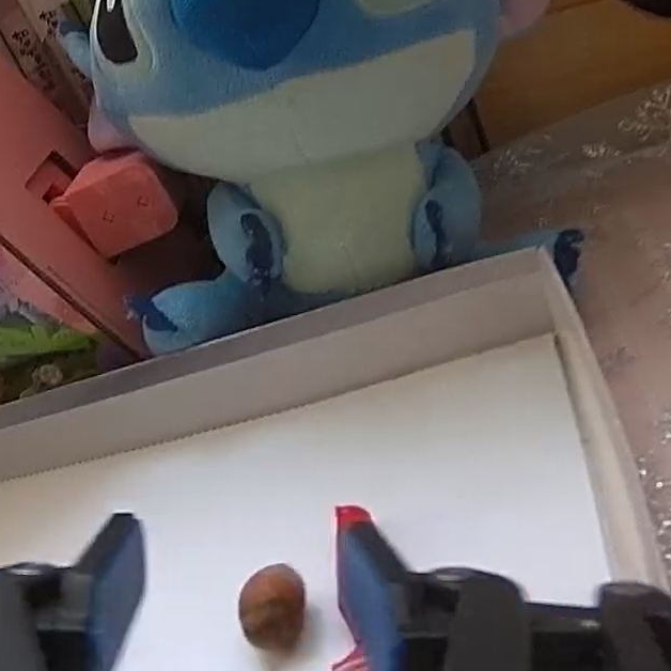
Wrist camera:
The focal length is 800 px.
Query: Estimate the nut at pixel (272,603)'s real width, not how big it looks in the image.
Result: roughly 17 mm
